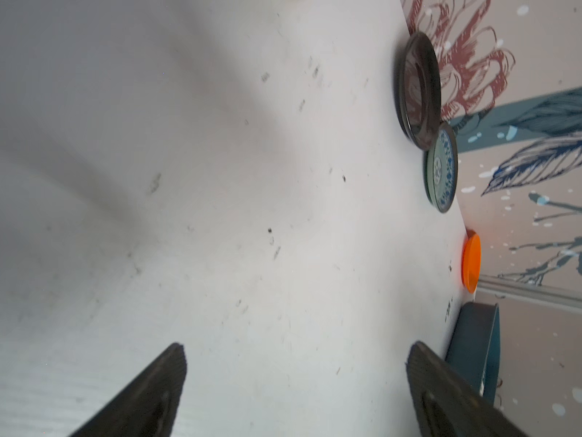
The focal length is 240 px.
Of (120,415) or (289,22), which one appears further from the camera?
(289,22)

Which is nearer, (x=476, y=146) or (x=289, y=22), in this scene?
(x=289, y=22)

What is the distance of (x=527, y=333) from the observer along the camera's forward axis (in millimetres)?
714

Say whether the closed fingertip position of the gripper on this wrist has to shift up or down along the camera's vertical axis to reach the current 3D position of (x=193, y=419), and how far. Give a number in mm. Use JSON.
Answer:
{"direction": "down", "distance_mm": 69}

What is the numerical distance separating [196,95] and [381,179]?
0.782 ft

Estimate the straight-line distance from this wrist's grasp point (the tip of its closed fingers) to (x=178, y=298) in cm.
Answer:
8.5

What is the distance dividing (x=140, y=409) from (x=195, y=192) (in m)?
0.10

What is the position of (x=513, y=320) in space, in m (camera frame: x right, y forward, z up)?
(0.688, 0.750, -0.293)

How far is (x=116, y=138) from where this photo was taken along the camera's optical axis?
0.12m

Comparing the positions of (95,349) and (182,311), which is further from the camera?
(182,311)

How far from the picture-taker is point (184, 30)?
0.14m

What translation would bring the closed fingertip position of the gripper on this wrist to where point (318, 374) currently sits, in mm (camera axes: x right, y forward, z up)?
(26, 147, -93)

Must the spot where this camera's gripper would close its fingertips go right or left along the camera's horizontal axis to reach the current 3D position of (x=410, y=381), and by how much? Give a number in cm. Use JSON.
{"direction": "right", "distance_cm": 4.5}

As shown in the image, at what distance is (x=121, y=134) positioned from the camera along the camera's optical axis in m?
0.12

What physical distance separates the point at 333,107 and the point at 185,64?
0.14 metres

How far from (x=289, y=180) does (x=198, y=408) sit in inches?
6.27

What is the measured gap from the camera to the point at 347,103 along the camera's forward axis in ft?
0.82

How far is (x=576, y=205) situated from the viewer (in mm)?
479

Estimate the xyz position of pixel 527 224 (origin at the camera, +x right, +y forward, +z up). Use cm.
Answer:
(56.7, 57.4, -1.3)

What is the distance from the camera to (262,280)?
189mm

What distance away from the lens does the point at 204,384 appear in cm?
16.1

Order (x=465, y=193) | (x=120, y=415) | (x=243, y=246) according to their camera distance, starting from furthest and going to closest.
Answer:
1. (x=465, y=193)
2. (x=243, y=246)
3. (x=120, y=415)

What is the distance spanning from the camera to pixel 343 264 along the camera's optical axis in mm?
261

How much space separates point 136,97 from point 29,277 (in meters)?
0.09

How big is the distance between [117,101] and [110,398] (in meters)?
0.14

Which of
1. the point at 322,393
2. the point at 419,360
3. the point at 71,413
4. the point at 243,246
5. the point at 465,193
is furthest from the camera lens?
the point at 465,193

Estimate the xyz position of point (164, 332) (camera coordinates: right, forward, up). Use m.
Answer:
(-0.072, 0.142, -0.060)
